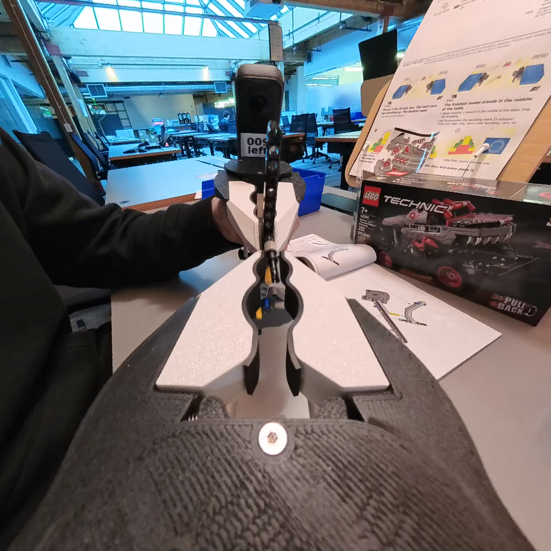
* **the beam at (x=271, y=187) depth value:** 14.5 cm
* **the tilted instruction board at (x=463, y=99) depth beyond the printed instruction sheet at (x=418, y=334):** 10.9 cm
* **range the open booklet at (x=335, y=257) to the beam at (x=271, y=187):** 27.1 cm
* **depth reading for the open booklet at (x=335, y=257):** 39.5 cm
* **farther one between pixel (x=53, y=312) and pixel (x=169, y=269):** pixel (x=169, y=269)
* **pixel (x=472, y=4) ↔ the tilted instruction board at (x=463, y=99) distance:** 17.9 cm
* **camera-nearest of pixel (x=472, y=4) and pixel (x=510, y=153):** pixel (x=510, y=153)
* **pixel (x=36, y=42) depth (from camera):** 335.0 cm
